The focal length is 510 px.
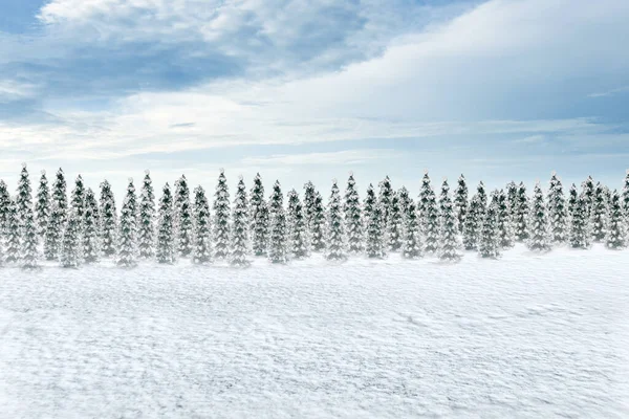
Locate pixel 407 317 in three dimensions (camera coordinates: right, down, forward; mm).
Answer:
(5656, 6614, 30828)

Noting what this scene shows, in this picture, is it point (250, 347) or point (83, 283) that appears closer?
point (250, 347)

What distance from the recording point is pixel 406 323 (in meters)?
29.8

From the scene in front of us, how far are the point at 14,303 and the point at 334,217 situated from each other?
98.9 ft

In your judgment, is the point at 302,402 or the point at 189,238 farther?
the point at 189,238

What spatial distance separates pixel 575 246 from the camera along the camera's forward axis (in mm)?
62031

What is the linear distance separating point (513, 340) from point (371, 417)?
38.8ft

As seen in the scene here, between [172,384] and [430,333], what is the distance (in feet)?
46.0

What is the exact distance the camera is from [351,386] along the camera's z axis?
2092 cm

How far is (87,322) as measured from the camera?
30234 mm

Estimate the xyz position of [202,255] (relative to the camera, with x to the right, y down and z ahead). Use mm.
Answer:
(-11183, 4568, 50656)

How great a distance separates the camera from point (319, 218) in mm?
59625

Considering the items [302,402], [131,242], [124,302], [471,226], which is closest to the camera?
[302,402]

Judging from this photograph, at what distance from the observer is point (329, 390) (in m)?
20.6

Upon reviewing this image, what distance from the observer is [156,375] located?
22516 millimetres

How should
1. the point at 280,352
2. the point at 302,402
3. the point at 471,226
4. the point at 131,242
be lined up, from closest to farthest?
the point at 302,402 → the point at 280,352 → the point at 131,242 → the point at 471,226

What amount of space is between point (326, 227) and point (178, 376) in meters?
37.6

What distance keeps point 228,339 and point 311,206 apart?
34.1 meters

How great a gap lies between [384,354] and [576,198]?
181 feet

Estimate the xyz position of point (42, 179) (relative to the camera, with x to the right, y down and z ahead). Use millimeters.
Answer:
(-32024, -3517, 59531)

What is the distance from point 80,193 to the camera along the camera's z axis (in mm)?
60594

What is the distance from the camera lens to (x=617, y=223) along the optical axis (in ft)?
201

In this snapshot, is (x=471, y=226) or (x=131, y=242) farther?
(x=471, y=226)
